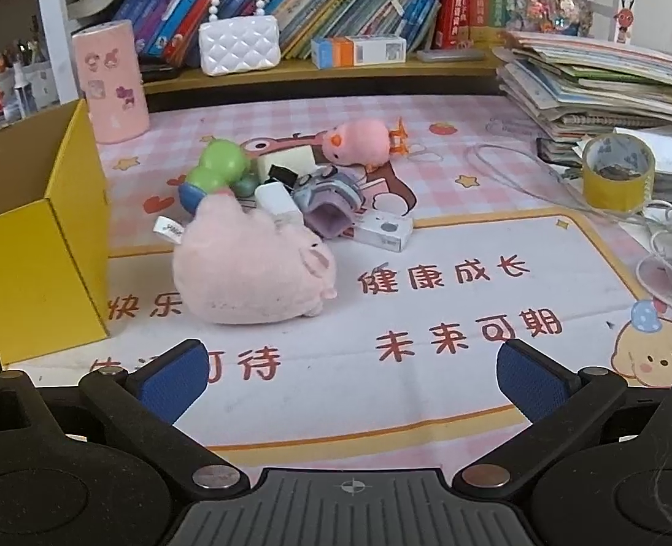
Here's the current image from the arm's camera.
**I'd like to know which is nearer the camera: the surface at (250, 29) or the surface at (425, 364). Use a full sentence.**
Of the surface at (250, 29) and the surface at (425, 364), nearest the camera position is the surface at (425, 364).

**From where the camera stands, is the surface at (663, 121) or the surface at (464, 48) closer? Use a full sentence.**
Comparing the surface at (663, 121) and the surface at (464, 48), the smaller distance from the camera belongs to the surface at (663, 121).

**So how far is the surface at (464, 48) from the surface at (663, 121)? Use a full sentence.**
The surface at (663, 121) lies at a distance from the surface at (464, 48) of about 37.2 cm.

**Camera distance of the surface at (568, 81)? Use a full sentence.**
The z-distance from the camera to the surface at (568, 81) is 47.8 cm.

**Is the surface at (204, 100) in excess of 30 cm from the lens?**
yes

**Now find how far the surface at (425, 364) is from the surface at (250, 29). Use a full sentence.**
Measured in 3D, the distance from the surface at (250, 29) to the surface at (425, 364) is 56.7 cm.

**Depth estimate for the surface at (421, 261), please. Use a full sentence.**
The camera sees the surface at (421, 261) at a depth of 36.2 cm.

